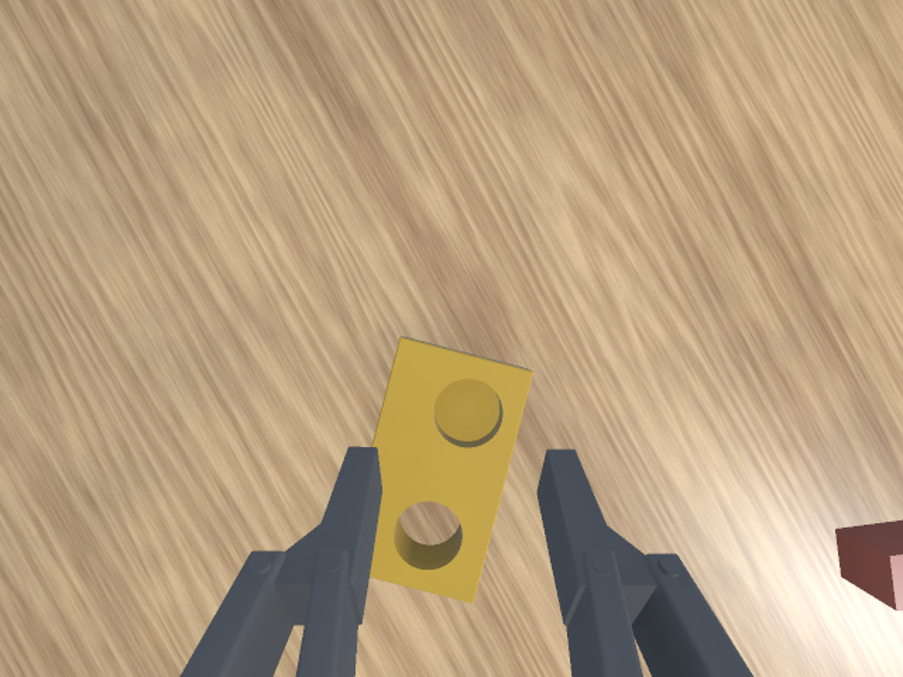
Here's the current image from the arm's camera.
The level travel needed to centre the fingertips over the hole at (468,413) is 1.4 centimetres.
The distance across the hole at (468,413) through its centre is 2.5 centimetres.
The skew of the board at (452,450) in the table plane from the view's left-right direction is 75 deg.
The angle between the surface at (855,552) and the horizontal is 90 deg.
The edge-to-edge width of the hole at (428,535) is 2.5 centimetres.
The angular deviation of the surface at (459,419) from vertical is 90 deg.
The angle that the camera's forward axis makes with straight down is 0 deg.
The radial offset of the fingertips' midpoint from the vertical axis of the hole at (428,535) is 3.3 centimetres.
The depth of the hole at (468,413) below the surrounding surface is 0.9 centimetres.
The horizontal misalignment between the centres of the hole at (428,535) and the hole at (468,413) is 4.7 centimetres.
